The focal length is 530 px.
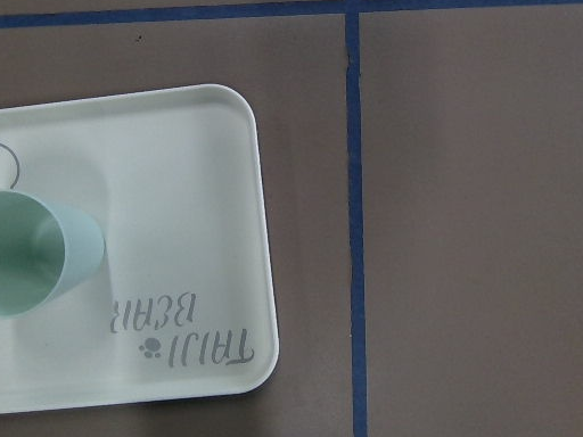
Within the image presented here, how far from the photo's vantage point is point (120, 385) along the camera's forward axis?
388 mm

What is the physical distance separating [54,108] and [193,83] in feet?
0.346

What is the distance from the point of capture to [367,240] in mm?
383

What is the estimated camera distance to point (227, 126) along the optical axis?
38.3cm

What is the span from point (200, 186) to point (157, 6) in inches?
5.47

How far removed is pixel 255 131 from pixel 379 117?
0.298ft

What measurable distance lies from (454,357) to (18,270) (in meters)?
0.316

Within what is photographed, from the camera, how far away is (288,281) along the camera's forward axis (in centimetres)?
38.5

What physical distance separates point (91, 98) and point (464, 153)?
27.7cm

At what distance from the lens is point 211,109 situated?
0.384 meters

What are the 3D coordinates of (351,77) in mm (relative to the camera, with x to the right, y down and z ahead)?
(44, -103, 383)

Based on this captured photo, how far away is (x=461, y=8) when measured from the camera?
38.0 cm

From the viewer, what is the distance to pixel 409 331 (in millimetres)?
382

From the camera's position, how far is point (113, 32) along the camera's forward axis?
39.0cm

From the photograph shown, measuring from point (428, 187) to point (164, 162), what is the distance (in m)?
0.194

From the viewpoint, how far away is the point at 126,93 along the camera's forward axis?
14.92 inches

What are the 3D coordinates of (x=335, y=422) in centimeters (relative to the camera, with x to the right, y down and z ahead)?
(3.2, 14.8, 38.4)

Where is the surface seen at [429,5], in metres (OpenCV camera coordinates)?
(0.100, -0.155, 0.381)
